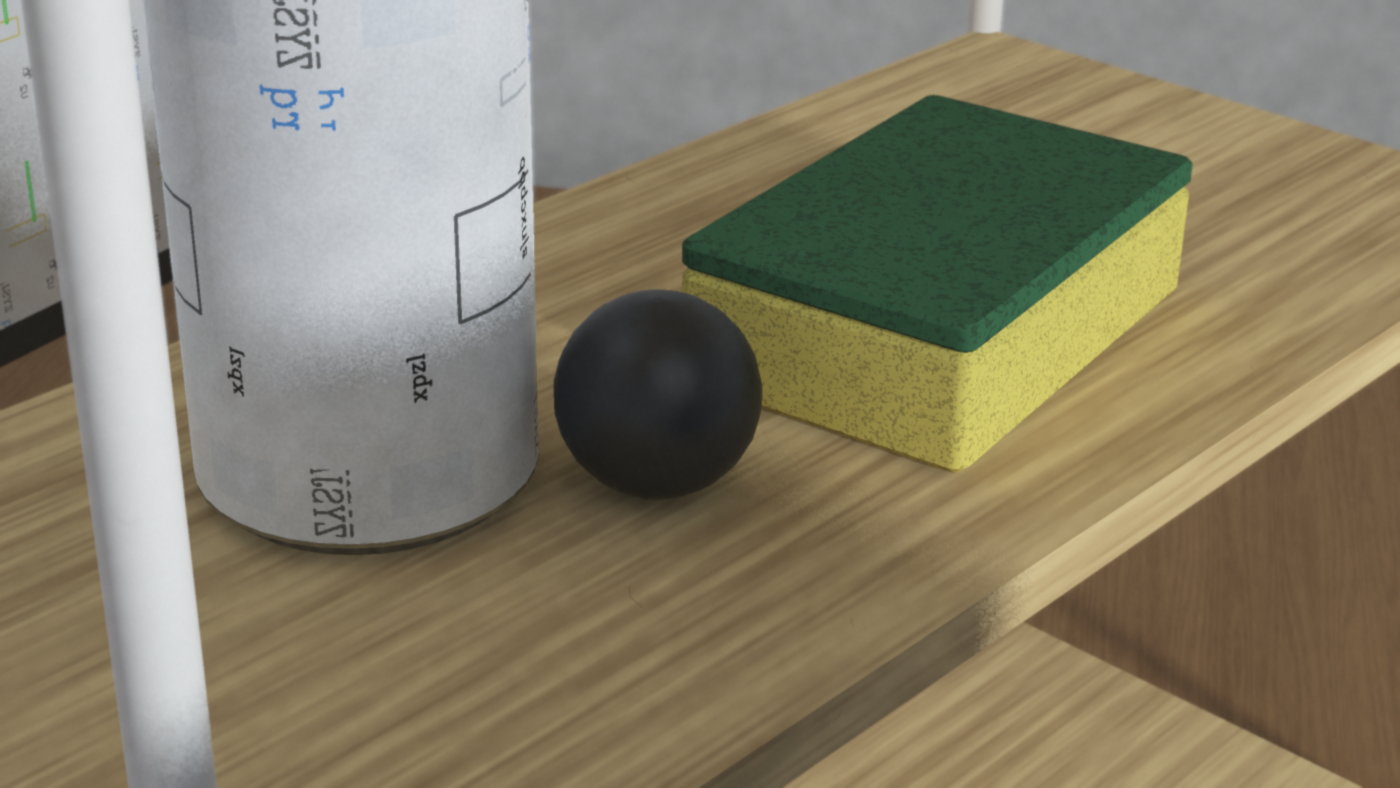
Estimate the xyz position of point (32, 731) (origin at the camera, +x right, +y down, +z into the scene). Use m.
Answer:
(-0.108, 0.055, 0.361)

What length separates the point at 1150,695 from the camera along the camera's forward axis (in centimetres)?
70.9

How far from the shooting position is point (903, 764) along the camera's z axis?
677 millimetres

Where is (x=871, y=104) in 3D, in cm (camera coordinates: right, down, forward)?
(4.7, -8.0, 61.3)

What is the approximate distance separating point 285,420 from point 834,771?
32.3 cm

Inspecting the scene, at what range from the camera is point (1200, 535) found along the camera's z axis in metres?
0.816

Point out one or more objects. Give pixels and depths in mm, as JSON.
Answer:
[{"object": "sponge", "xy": [943, 273], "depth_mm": 441}]

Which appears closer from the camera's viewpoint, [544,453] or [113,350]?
[113,350]

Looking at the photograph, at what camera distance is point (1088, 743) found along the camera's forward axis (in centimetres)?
68.7

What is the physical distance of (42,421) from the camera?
45.1cm

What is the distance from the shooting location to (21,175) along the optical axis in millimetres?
608

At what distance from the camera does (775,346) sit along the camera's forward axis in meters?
0.449

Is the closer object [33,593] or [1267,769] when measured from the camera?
[33,593]

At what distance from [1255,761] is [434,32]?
0.419m

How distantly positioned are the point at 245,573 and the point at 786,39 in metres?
2.283

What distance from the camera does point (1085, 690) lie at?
2.333ft

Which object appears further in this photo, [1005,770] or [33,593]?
[1005,770]

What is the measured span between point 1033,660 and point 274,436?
38.7cm
